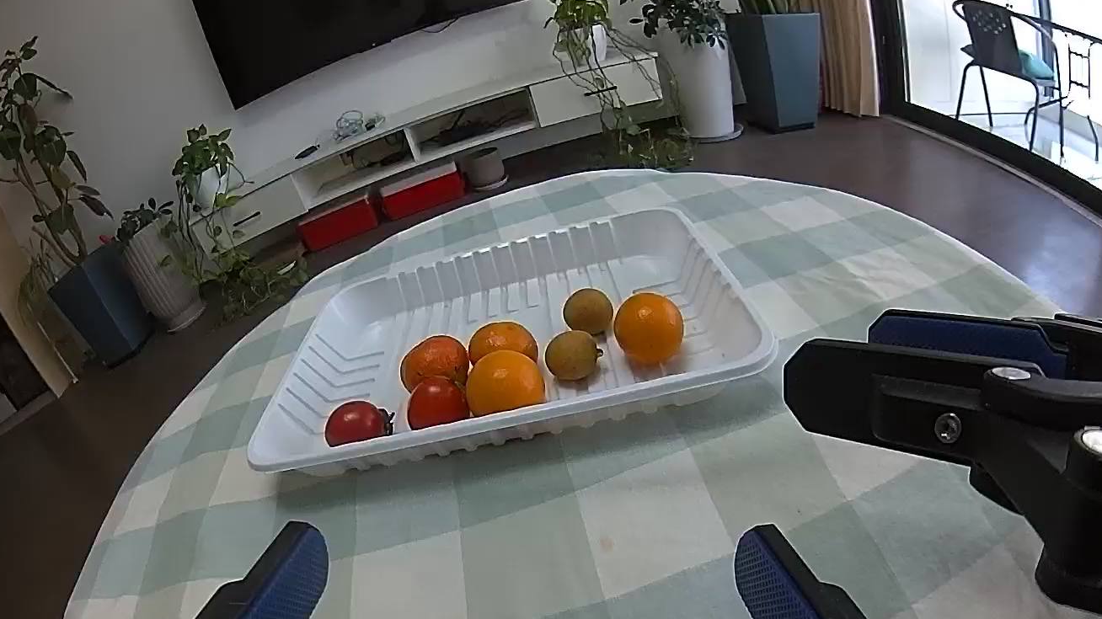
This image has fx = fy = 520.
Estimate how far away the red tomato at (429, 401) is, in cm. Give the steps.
Real span ≈ 2.9 cm
Edges: (408, 406), (463, 395)
Apparent span = √((463 - 408)² + (406 - 395)²) = 56 px
Depth = focal length · real span / apparent span = 520 · 2.9 / 56 = 26.9 cm
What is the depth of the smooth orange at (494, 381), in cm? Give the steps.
Real span ≈ 3.7 cm
Edges: (466, 387), (540, 373)
Apparent span = √((540 - 466)² + (387 - 373)²) = 75 px
Depth = focal length · real span / apparent span = 520 · 3.7 / 75 = 25.7 cm
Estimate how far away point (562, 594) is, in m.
0.19
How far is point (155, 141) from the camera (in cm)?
173.0
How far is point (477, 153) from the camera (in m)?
2.04
